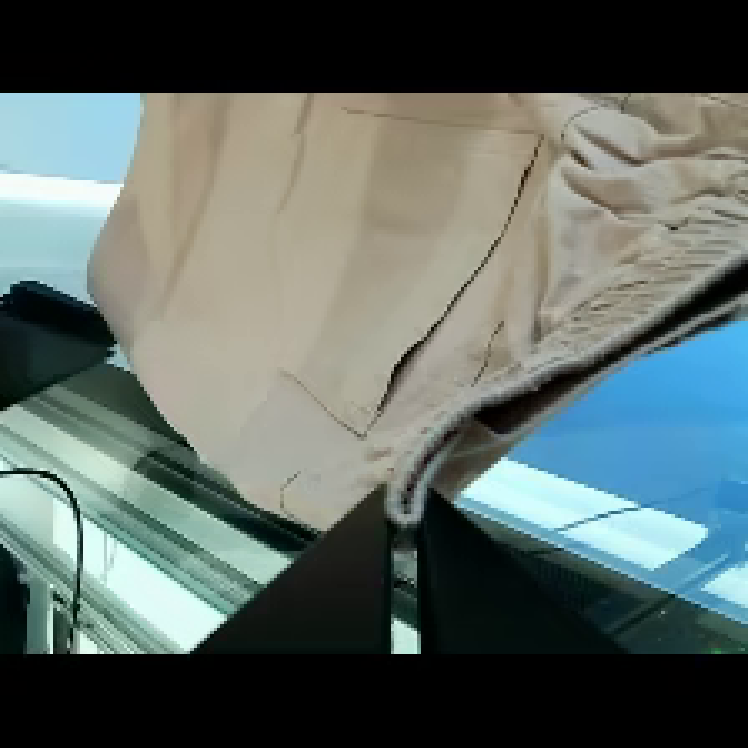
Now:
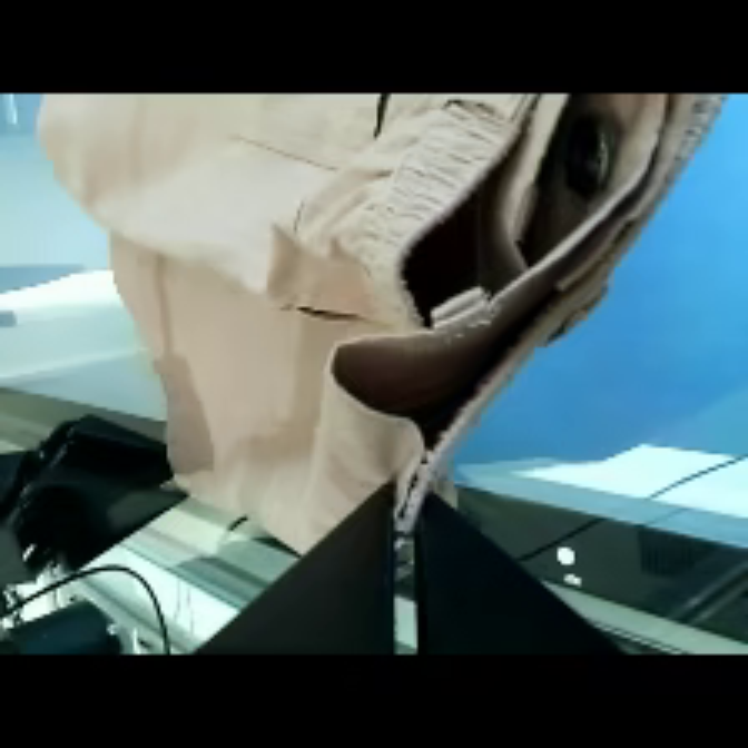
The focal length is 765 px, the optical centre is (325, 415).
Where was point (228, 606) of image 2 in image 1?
[189, 590]
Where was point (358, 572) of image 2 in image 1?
on the gripper
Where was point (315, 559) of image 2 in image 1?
on the gripper
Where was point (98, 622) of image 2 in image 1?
[17, 572]
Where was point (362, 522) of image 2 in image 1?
on the gripper
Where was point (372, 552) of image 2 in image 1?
on the gripper
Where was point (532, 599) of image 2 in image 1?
on the gripper
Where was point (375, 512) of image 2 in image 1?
on the gripper
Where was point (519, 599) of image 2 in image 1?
on the gripper
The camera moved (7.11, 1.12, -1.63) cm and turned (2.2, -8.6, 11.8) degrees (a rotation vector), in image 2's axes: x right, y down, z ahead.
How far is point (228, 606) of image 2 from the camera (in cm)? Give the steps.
Same point in image 1: (189, 590)
Lens distortion: small
With the camera's turn undone = (189, 590) rotated by (-2.2, 8.6, -11.8) degrees = (345, 631)
Parallax in x = 345 - 228 = 117 px
Pixels from centre = 345 - 325 = 20 px
Depth = (focal length · move right - pixels from centre · move ahead) / parallax = (765 · 7.11 - 20 · (-1.63)) / 117 = (5439.15 - (-32.6)) / 117 = 5471.75 / 117 = 46.8 cm
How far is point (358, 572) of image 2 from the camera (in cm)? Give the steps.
Same point in image 1: it moves with the camera, so can't triangulate
Depth by eye ≈ 11.8 cm
